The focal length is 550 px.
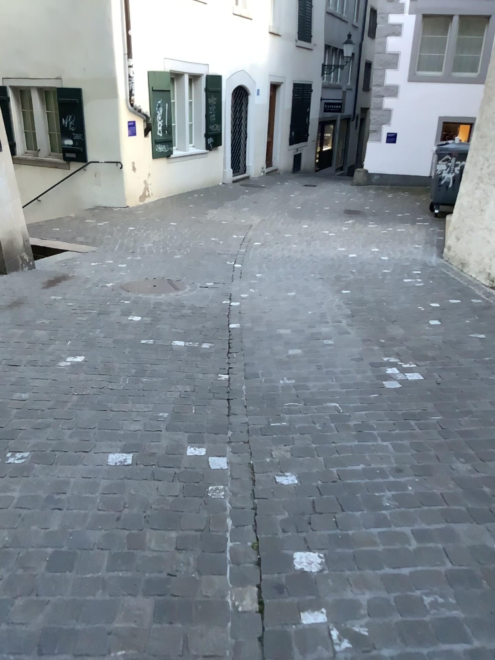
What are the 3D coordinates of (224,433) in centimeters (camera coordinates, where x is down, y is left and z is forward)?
(55, 11, 274)

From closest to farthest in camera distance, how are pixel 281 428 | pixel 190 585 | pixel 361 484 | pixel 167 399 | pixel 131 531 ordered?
pixel 190 585, pixel 131 531, pixel 361 484, pixel 281 428, pixel 167 399

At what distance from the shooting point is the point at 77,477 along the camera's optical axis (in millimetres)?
2275

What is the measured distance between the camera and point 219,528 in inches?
79.5

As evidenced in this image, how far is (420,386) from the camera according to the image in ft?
10.8

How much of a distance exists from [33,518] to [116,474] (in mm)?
395

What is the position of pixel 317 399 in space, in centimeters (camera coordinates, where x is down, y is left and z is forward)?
(44, -41, 316)

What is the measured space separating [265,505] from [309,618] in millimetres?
578

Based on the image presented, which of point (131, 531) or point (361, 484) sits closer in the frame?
point (131, 531)

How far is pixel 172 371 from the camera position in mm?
3520

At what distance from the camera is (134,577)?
1.75m

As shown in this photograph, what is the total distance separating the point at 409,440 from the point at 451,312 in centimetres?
252

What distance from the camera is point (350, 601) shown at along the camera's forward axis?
5.51 ft

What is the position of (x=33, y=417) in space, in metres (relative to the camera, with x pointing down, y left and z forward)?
(0.48, 1.08, 2.77)

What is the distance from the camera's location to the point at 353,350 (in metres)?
3.94

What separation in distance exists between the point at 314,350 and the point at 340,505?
1.88 metres

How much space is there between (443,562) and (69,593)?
1.21m

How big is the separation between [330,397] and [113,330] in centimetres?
190

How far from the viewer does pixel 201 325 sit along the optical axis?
14.9ft

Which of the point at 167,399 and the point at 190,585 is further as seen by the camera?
the point at 167,399

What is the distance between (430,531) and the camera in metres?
2.00

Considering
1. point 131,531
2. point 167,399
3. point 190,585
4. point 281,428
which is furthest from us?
point 167,399

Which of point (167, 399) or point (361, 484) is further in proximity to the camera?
point (167, 399)
